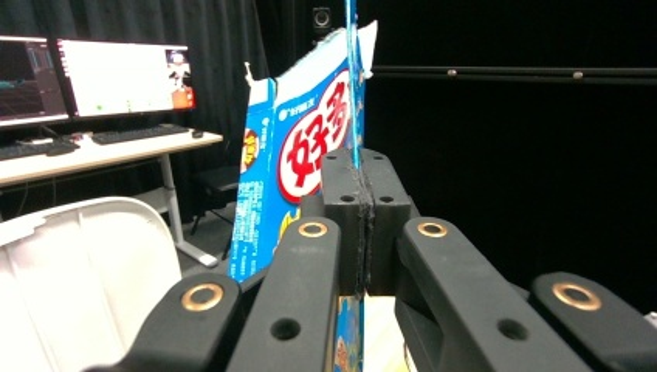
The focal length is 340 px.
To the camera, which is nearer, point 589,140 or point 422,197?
point 589,140

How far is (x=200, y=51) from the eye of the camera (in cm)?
218.3

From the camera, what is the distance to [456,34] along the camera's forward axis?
1.05 m

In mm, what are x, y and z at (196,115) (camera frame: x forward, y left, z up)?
(2259, 883, 472)

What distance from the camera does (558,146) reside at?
0.95 meters

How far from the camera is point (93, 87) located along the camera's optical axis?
1644mm

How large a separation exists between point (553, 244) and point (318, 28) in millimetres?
1171

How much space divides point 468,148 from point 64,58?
179.6cm

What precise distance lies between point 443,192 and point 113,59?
5.571ft

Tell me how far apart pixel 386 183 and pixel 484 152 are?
1102mm

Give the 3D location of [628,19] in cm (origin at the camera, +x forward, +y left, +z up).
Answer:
(81.0, -73.1, 40.3)

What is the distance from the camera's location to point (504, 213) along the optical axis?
3.561 feet

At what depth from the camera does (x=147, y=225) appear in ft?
0.73

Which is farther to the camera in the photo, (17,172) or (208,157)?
(208,157)

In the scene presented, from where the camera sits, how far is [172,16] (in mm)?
1991

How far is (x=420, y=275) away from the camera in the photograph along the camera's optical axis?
6.9 centimetres

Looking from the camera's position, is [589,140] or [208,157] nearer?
[589,140]

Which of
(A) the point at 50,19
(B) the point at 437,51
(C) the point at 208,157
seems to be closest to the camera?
(B) the point at 437,51

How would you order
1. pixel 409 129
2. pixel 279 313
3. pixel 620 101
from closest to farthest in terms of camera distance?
pixel 279 313 < pixel 620 101 < pixel 409 129

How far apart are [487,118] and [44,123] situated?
6.202 ft

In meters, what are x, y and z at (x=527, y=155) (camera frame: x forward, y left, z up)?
(1.003, -0.604, 0.089)

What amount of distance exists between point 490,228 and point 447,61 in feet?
1.89

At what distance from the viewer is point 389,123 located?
4.151 feet
